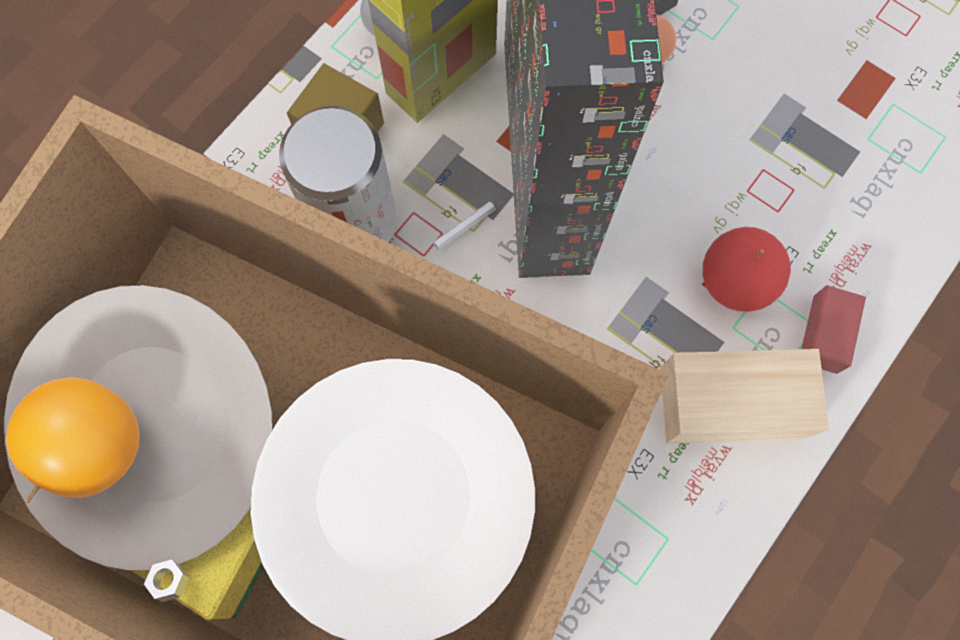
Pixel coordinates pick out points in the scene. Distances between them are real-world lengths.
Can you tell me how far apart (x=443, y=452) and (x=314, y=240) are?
14.4cm

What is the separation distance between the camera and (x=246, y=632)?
615 mm

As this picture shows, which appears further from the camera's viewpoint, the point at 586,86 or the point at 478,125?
the point at 478,125

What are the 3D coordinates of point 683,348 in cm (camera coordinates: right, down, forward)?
(15.0, 2.1, 67.1)

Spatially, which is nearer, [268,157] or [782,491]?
[782,491]

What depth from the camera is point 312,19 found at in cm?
154.9

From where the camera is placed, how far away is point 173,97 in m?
1.509

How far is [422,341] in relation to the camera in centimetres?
65.2

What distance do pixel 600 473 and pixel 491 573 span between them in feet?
0.287

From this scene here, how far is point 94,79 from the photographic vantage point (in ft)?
4.979

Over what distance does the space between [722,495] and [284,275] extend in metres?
0.351

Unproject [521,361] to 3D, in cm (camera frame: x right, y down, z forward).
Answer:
(2.6, 2.6, 56.8)

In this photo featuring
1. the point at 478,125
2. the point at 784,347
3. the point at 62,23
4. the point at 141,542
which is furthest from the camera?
the point at 62,23

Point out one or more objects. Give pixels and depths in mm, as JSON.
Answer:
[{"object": "box", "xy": [575, 121], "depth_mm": 449}, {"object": "can", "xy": [340, 168], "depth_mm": 576}]

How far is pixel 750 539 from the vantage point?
635 millimetres

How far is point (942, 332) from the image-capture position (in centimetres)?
140.6

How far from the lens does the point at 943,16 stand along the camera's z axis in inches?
29.40

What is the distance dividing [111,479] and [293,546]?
112 mm
